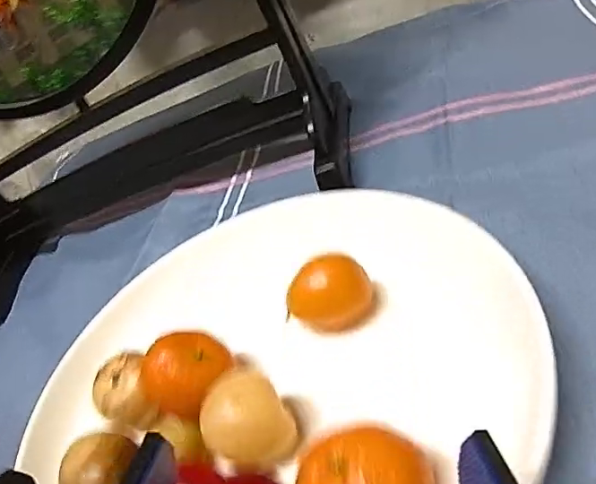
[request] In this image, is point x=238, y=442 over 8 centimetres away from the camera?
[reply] yes
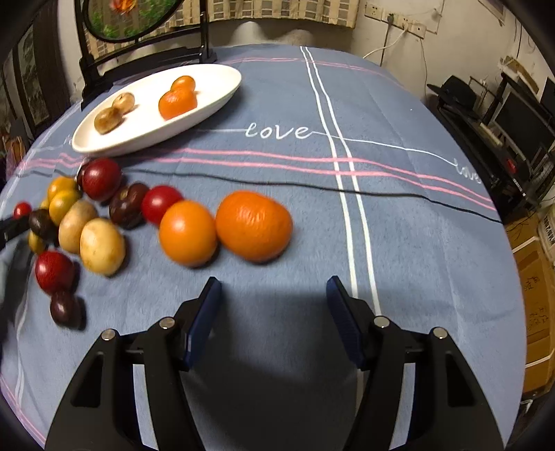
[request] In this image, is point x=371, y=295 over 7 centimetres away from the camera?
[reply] yes
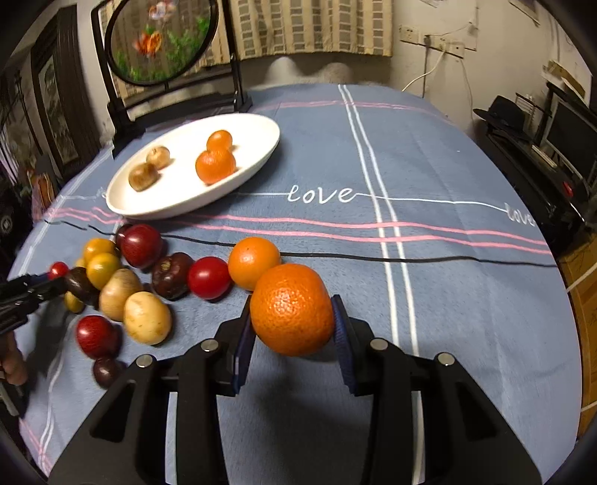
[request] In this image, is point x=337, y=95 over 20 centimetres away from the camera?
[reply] yes
